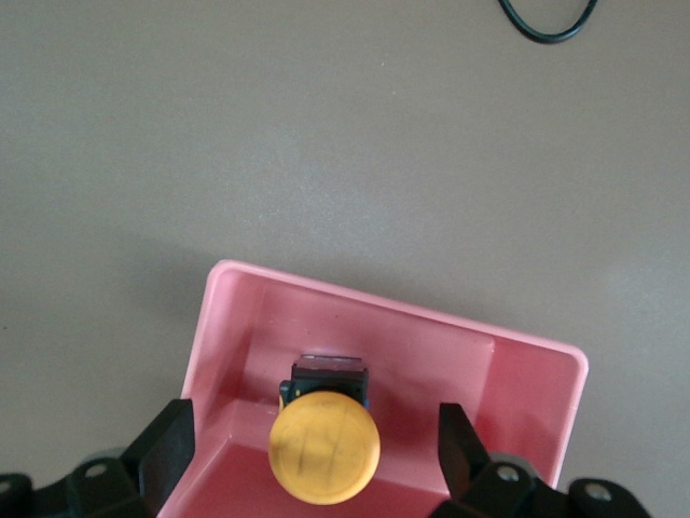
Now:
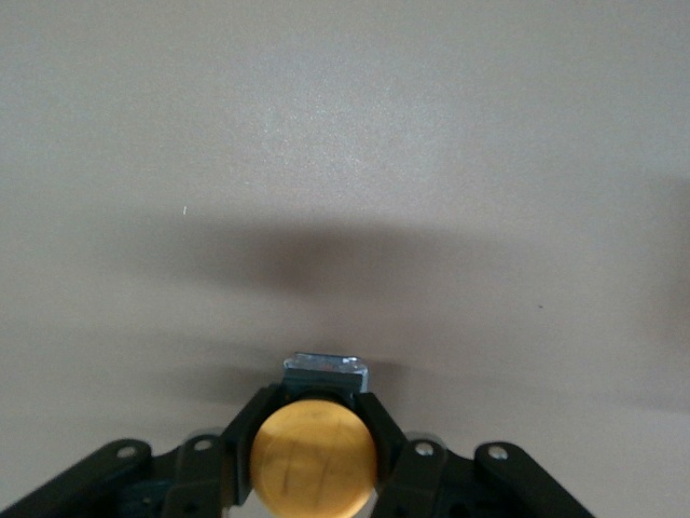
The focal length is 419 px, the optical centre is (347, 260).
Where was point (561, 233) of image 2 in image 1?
[23, 267]
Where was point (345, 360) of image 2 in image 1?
moved
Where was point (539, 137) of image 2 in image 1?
[9, 183]
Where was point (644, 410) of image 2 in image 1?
[91, 442]
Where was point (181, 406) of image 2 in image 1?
out of view
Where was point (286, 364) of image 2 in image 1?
moved
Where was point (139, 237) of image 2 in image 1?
out of view
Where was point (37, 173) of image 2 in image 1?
out of view
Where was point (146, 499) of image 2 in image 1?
on the gripper
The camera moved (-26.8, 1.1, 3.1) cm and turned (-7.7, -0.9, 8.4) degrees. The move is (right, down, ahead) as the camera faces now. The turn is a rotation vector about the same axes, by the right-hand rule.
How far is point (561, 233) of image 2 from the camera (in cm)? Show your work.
Match in image 1: (23, 267)
Lens distortion: small
Without the rotation = (23, 267) rotated by (7.7, 0.9, -8.4) degrees = (34, 257)
Parallax in x = 34 - 561 = -527 px
Pixels from centre = 34 - 347 = -313 px
Depth = (focal length · move right - pixels from centre · move ahead) / parallax = (419 · (-26.8) - (-313) · 3.1) / (-527) = (-11229.2 - (-970.3)) / (-527) = -10258.9 / (-527) = 19.5 cm
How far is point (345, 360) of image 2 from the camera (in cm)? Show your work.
Match in image 1: it moved, so can't triangulate
Depth ≈ 18.3 cm
